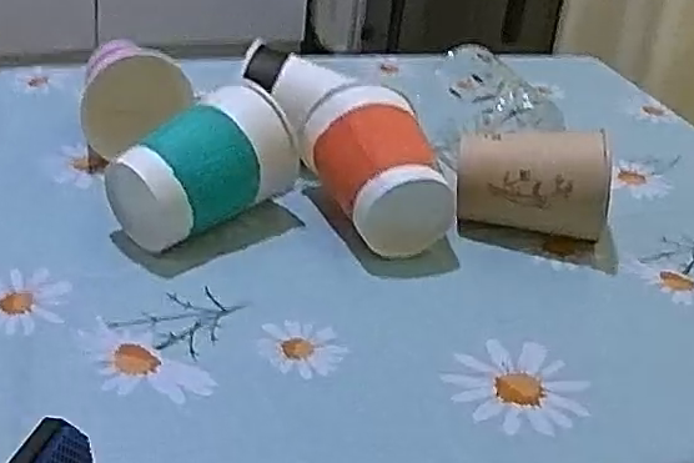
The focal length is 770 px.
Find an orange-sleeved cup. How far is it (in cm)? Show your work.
Location: (370, 151)
Edge pixels: (335, 90), (425, 248)
Size in pixels = √((425 - 335)² + (248 - 90)²) = 182 px
Actual size ≈ 10.7 cm
Distance = focal length × actual size / size in pixels = 770 × 10.7 / 182 = 45.3 cm
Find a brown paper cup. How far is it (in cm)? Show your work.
Location: (514, 180)
Edge pixels: (534, 131), (534, 230)
Size in pixels = 230 - 131 = 99 px
Actual size ≈ 5.7 cm
Distance = focal length × actual size / size in pixels = 770 × 5.7 / 99 = 44.3 cm
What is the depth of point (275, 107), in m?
0.422
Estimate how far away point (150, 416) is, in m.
0.300
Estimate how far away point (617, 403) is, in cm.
34.4
